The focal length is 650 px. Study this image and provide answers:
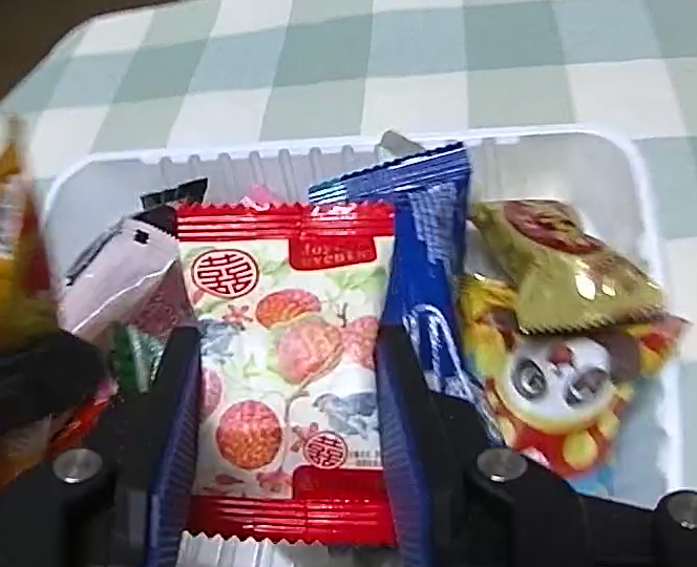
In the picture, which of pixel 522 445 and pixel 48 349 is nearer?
pixel 48 349

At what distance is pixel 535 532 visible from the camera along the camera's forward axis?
0.07 meters

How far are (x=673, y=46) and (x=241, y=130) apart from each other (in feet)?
0.77

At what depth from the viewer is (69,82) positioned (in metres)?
0.39

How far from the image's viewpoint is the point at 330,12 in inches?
14.17

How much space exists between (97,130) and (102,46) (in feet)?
0.29

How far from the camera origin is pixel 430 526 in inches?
3.05

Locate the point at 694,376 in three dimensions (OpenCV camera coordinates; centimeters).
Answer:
(12.9, 3.9, 21.5)

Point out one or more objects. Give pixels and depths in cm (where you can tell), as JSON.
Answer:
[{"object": "small gold packet", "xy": [569, 285], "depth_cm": 18.9}, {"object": "red-and-white packet", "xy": [286, 327]}, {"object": "blue packet", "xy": [427, 253], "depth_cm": 19.5}, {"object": "tray", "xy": [642, 180], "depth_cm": 22.8}, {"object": "panda packet", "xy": [569, 390], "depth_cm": 19.1}]

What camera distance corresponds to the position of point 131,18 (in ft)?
1.34

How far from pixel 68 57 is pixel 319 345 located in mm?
371

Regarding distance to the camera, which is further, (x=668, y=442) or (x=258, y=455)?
(x=668, y=442)

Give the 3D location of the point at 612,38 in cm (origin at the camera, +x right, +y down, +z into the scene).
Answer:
(14.3, -12.3, 30.3)

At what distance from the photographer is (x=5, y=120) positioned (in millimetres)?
382

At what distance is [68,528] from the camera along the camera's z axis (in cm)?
6.9

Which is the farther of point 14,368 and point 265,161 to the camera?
point 265,161

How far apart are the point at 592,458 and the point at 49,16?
62.18 inches

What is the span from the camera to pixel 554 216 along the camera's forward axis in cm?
21.6
